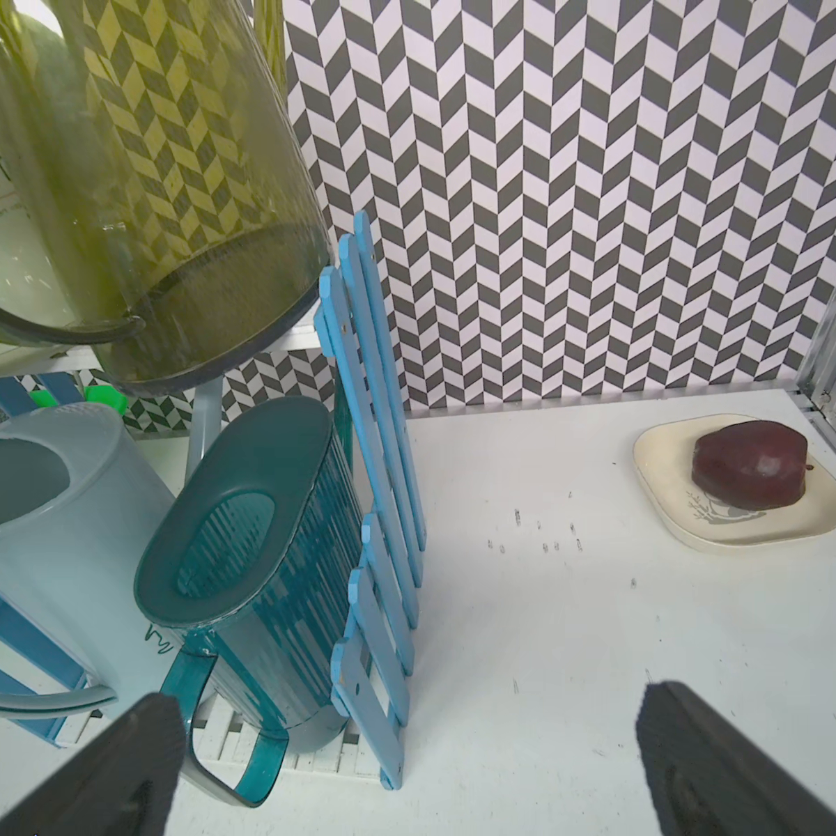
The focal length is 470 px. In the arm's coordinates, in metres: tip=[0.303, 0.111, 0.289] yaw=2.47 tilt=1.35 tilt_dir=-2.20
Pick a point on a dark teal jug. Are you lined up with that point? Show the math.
Dark teal jug: pixel (274, 563)
Spot straight below the gripper: below the image
Gap right in the image ≈ -0.063 m
Gap up in the image ≈ 0.100 m
Image right, in the arm's axes = (cos(yaw), sin(yaw)) = (cos(2.47), sin(2.47)) = (-0.783, 0.622)
Image up, in the arm's axes = (-sin(yaw), cos(yaw)) = (-0.622, -0.783)
Move = gap right * image right + gap up * image up = -0.063 * (-0.783, 0.622) + 0.100 * (-0.622, -0.783) = (-0.013, -0.117) m
Target = tip + move = (0.303, 0.111) + (-0.013, -0.117) = (0.290, -0.006) m
Length of the move = sqrt((-0.013)^2 + (-0.117)^2) = 0.118 m
Lined up (within 0.02 m)? 0.118 >= 0.02, so no
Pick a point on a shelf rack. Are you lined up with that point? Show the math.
Shelf rack: pixel (379, 470)
Spot straight below the gripper: below the image
Gap right in the image ≈ -0.011 m
Gap up in the image ≈ 0.171 m
Image right, in the arm's axes = (cos(yaw), sin(yaw)) = (cos(2.47), sin(2.47)) = (-0.783, 0.622)
Image up, in the arm's axes = (-sin(yaw), cos(yaw)) = (-0.622, -0.783)
Move = gap right * image right + gap up * image up = -0.011 * (-0.783, 0.622) + 0.171 * (-0.622, -0.783) = (-0.098, -0.141) m
Target = tip + move = (0.303, 0.111) + (-0.098, -0.141) = (0.205, -0.030) m
Length of the move = sqrt((-0.098)^2 + (-0.141)^2) = 0.172 m
Lined up (within 0.02 m)? 0.172 >= 0.02, so no
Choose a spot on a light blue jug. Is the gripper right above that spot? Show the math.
Light blue jug: pixel (49, 536)
Spot straight below the gripper: below the image
Gap right in the image ≈ -0.178 m
Gap up in the image ≈ 0.110 m
Image right, in the arm's axes = (cos(yaw), sin(yaw)) = (cos(2.47), sin(2.47)) = (-0.783, 0.622)
Image up, in the arm's axes = (-sin(yaw), cos(yaw)) = (-0.622, -0.783)
Move = gap right * image right + gap up * image up = -0.178 * (-0.783, 0.622) + 0.110 * (-0.622, -0.783) = (0.071, -0.197) m
Target = tip + move = (0.303, 0.111) + (0.071, -0.197) = (0.374, -0.086) m
Length of the move = sqrt(0.071^2 + (-0.197)^2) = 0.209 m
Lined up (within 0.02 m)? 0.209 >= 0.02, so no
